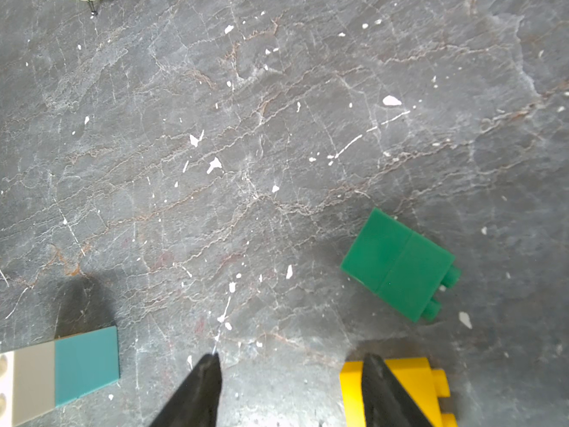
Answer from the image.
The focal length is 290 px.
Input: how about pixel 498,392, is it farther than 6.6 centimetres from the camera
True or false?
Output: true
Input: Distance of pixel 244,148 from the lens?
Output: 17.9 centimetres, roughly.
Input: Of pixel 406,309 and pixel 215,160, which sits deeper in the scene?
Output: That would be pixel 215,160.
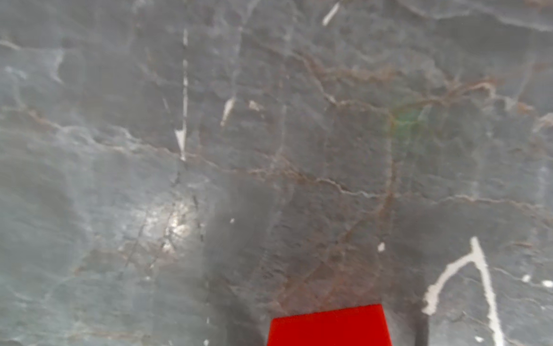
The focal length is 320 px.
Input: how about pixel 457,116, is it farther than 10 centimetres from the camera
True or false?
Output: false
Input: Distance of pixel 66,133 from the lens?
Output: 8.0 centimetres, roughly.
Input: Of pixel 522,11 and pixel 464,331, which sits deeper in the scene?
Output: That would be pixel 464,331.
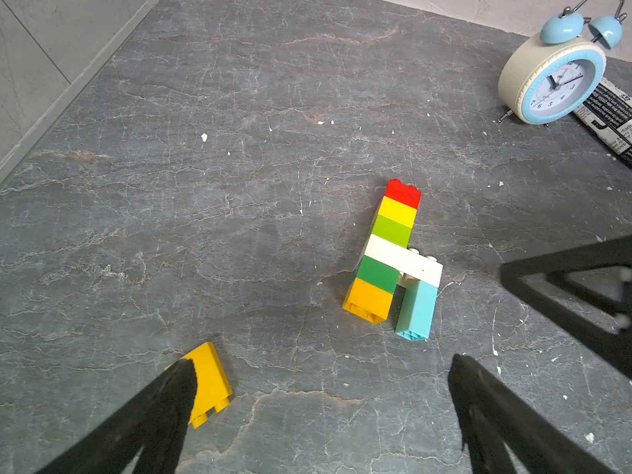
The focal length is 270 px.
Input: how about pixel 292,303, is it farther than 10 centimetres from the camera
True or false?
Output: true
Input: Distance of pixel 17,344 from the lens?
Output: 20.7 centimetres, roughly.
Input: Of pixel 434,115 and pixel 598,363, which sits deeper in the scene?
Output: That would be pixel 434,115.
